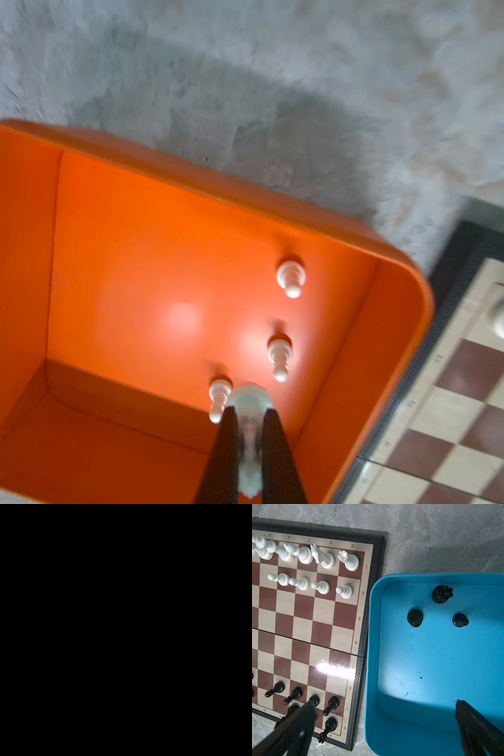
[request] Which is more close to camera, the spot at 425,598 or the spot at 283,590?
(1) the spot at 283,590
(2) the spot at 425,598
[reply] 2
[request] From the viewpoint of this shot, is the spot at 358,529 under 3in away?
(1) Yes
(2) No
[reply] 2
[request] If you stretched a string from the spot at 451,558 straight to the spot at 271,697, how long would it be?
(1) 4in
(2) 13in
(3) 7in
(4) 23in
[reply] 2
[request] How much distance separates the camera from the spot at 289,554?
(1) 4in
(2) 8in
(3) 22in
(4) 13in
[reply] 2
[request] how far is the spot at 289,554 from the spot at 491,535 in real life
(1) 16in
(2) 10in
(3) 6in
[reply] 2
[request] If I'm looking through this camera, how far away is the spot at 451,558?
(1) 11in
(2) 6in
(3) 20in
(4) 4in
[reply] 2
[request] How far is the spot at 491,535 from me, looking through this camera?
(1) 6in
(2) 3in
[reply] 1
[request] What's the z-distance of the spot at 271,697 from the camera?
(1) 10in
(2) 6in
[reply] 1
